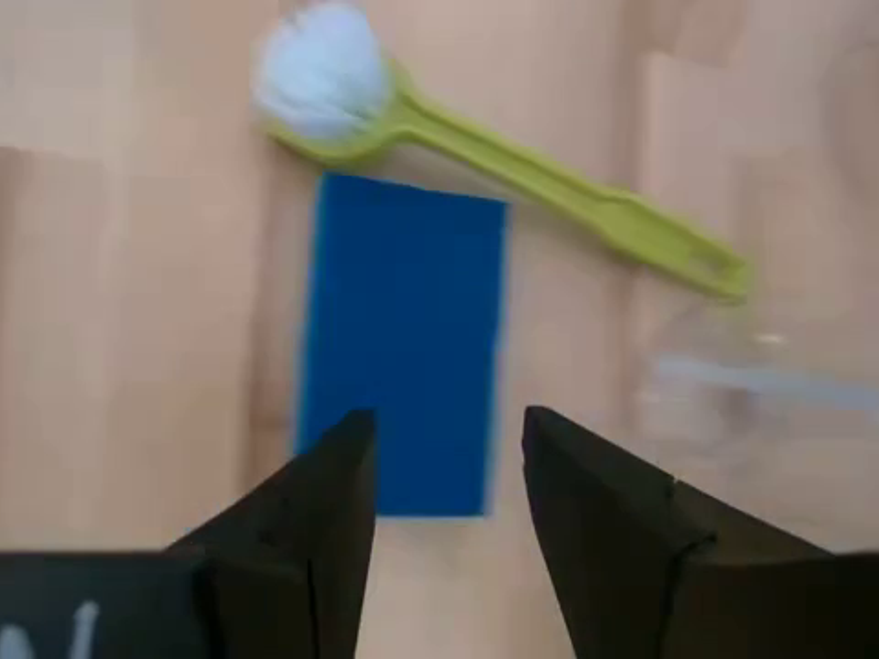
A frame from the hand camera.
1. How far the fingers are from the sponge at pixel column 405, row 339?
The distance separating the sponge at pixel column 405, row 339 from the fingertips is 3.1 inches.
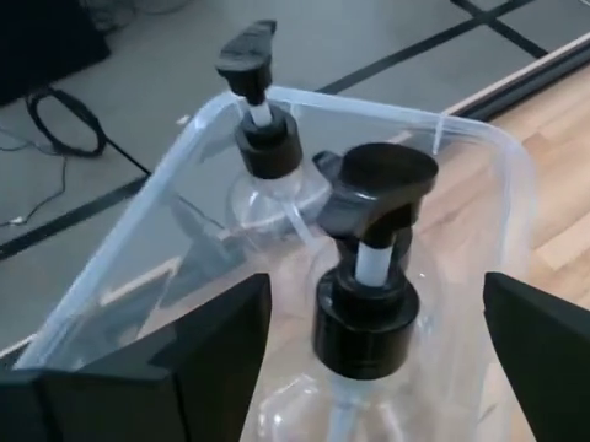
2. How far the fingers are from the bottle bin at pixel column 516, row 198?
The distance separating the bottle bin at pixel column 516, row 198 from the fingertips is 4.4 inches.
